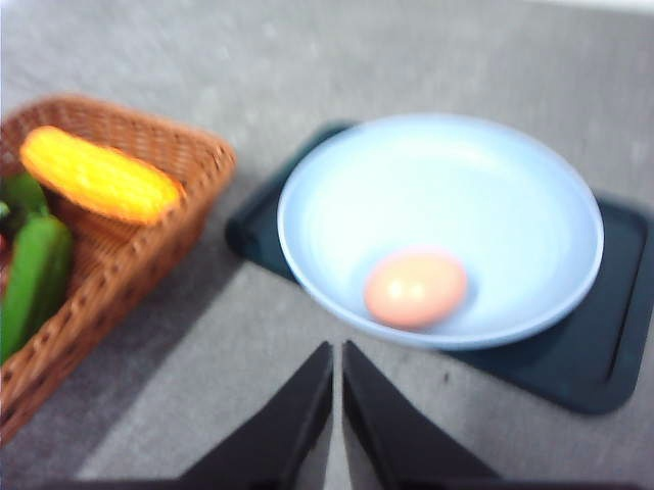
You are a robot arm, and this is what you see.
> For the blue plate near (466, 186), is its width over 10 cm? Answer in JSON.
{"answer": true}
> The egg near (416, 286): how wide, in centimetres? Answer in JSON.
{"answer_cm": 5.4}
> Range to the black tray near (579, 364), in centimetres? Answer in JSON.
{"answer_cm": 24.7}
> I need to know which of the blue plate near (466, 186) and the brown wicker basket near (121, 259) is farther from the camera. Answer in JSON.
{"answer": "blue plate"}
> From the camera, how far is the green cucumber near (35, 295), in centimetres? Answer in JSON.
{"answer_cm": 26.4}
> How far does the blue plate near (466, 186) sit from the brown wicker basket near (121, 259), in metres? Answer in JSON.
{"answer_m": 0.232}
